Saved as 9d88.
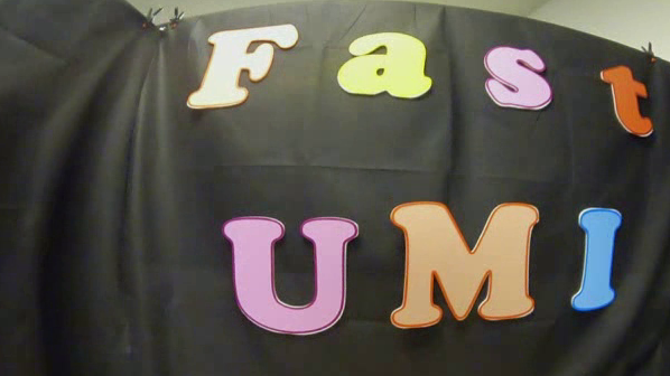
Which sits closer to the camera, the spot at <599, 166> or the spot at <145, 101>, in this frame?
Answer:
the spot at <599, 166>
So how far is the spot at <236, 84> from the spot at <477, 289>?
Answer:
80.6 centimeters
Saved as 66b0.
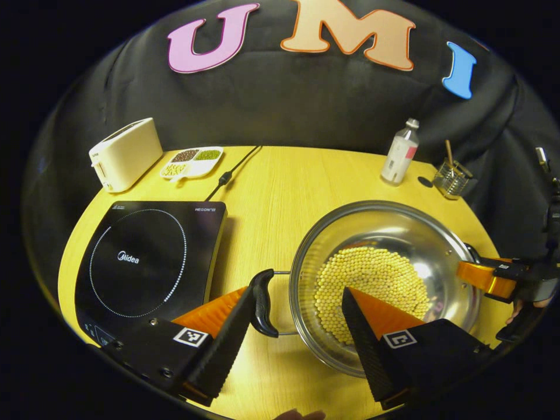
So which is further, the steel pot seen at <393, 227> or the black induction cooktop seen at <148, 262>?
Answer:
the steel pot
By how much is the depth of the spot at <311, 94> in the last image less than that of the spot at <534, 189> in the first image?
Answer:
36.1 centimeters
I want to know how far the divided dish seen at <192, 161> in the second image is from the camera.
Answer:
43.5 centimeters
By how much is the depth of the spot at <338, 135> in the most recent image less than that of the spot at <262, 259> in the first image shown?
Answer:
27.6 centimeters
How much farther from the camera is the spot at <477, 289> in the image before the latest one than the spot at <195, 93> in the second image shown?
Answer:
32.0 centimeters
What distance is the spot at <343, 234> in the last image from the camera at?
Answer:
23.8 centimeters
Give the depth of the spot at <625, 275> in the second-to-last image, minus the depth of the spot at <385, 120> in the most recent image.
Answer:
28.9 centimeters
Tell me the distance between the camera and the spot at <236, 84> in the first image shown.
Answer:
86.4 centimeters
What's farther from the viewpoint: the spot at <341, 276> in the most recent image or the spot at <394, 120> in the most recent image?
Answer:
the spot at <394, 120> in the most recent image
